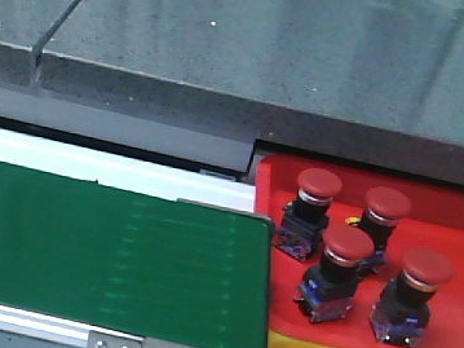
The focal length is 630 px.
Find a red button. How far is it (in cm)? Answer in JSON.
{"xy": [317, 181], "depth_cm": 53.0}
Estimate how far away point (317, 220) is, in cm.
54.6
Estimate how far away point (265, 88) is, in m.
0.609
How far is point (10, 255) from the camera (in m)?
0.423
